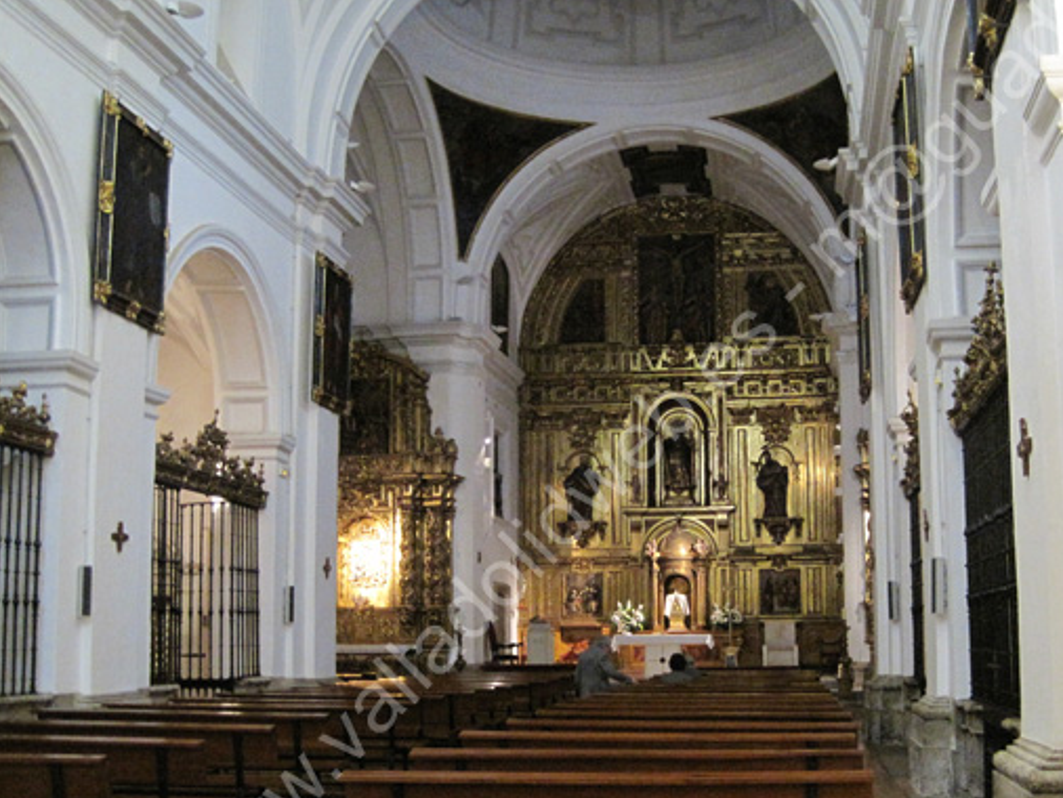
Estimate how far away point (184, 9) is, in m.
11.422
